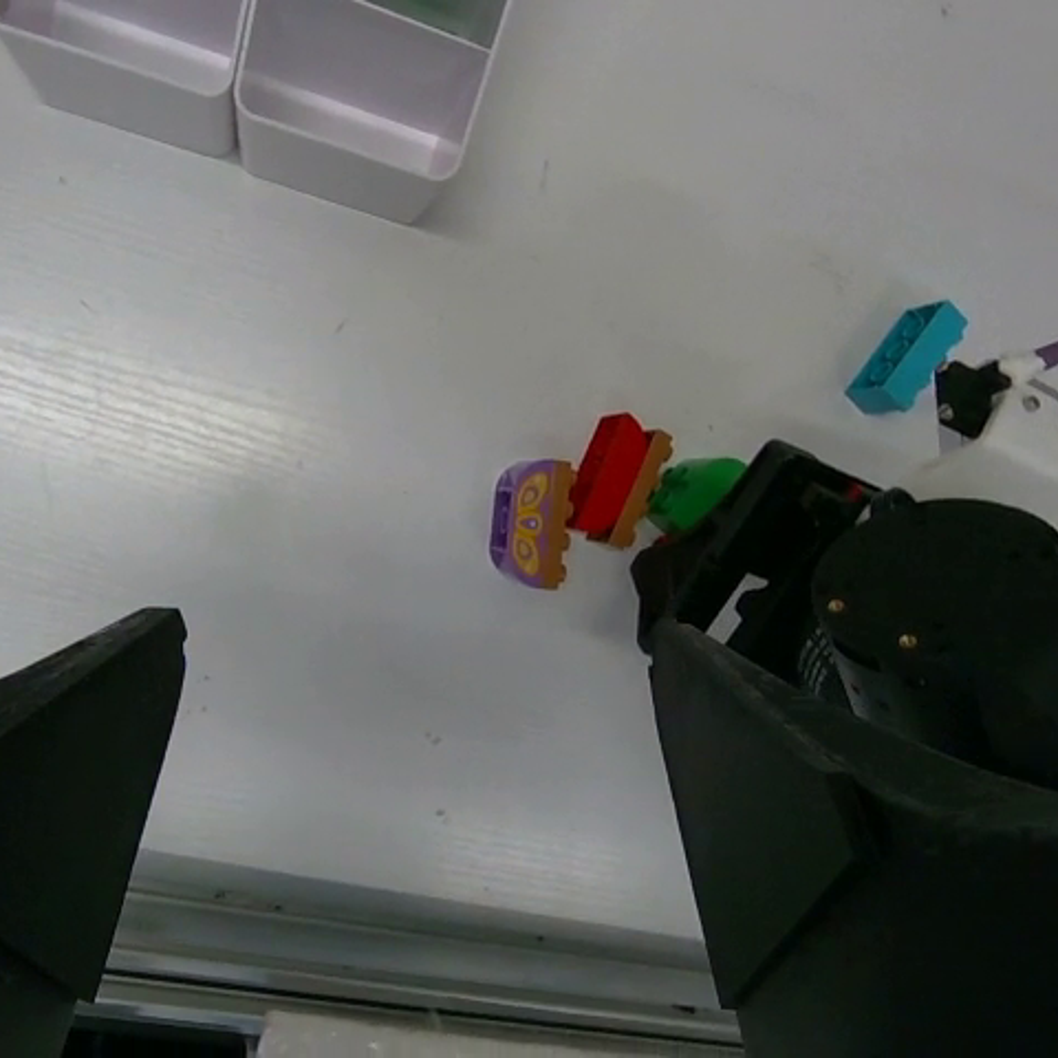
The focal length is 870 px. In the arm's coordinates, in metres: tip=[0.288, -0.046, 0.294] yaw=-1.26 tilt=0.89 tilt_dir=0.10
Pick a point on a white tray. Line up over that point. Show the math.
White tray: at (155, 42)
Where the gripper would land: (293, 557)
Offset right in the image ≈ -0.066 m
Offset up in the image ≈ 0.237 m
Image right, in the arm's axes = (cos(yaw), sin(yaw)) = (cos(-1.26), sin(-1.26)) = (0.306, -0.952)
Image up, in the arm's axes = (-sin(yaw), cos(yaw)) = (0.952, 0.306)
Move = offset right * image right + offset up * image up = -0.066 * (0.306, -0.952) + 0.237 * (0.952, 0.306) = (0.205, 0.135) m
Target = tip + move = (0.288, -0.046) + (0.205, 0.135) = (0.493, 0.089) m
Length of the move = sqrt(0.205^2 + 0.135^2) = 0.245 m
Already lined up (within 0.02 m)? 0.245 >= 0.02, so no
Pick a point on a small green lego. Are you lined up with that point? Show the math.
Small green lego: at (695, 486)
Where the gripper would land: (293, 557)
Offset right in the image ≈ 0.199 m
Offset up in the image ≈ 0.036 m
Image right, in the arm's axes = (cos(yaw), sin(yaw)) = (cos(-1.26), sin(-1.26)) = (0.306, -0.952)
Image up, in the arm's axes = (-sin(yaw), cos(yaw)) = (0.952, 0.306)
Move = offset right * image right + offset up * image up = 0.199 * (0.306, -0.952) + 0.036 * (0.952, 0.306) = (0.095, -0.178) m
Target = tip + move = (0.288, -0.046) + (0.095, -0.178) = (0.383, -0.224) m
Length of the move = sqrt(0.095^2 + (-0.178)^2) = 0.202 m
Lined up (within 0.02 m)? 0.202 >= 0.02, so no
